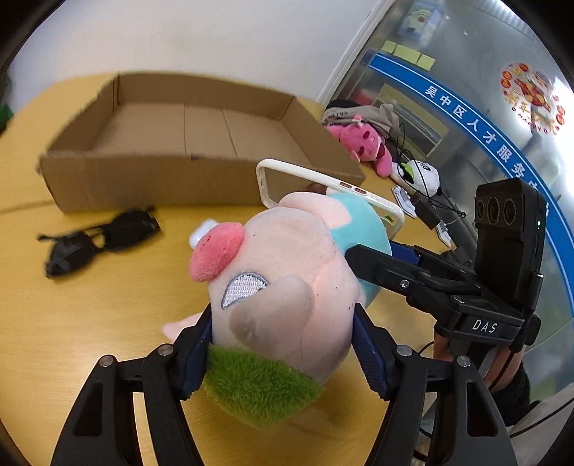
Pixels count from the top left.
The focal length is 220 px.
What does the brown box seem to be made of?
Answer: It seems to be made of cardboard.
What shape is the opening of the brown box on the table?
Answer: Roughly rectangular
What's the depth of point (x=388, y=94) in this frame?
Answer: Around 30 inches.
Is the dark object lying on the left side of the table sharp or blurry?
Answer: Blurry
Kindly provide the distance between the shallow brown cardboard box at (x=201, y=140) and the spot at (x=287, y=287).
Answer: Looks like 14 inches.
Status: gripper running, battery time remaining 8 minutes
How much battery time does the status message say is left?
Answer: The status message says 8 minutes of battery time remain.
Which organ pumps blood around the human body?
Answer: The heart pumps blood around the human body.
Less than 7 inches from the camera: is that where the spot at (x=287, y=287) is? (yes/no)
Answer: Yes
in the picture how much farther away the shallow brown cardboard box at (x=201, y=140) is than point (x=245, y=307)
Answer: Estimated 10 inches.
